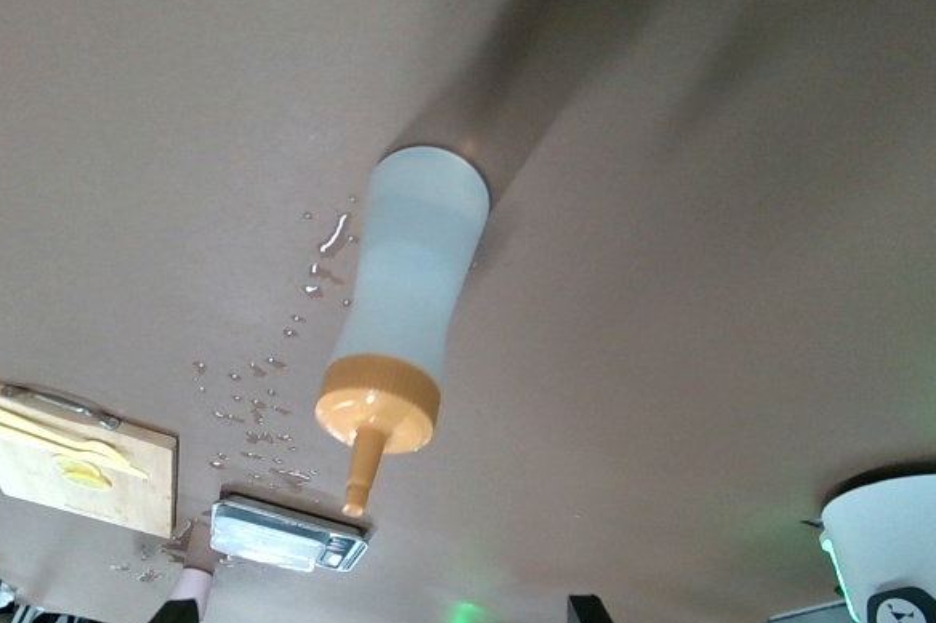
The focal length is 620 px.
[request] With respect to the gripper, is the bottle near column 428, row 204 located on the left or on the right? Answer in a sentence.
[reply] The bottle near column 428, row 204 lies to the gripper's right.
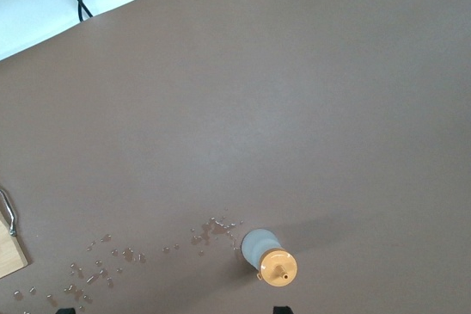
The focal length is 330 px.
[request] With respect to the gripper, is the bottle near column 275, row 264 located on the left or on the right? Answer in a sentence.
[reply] The bottle near column 275, row 264 lies to the gripper's right.
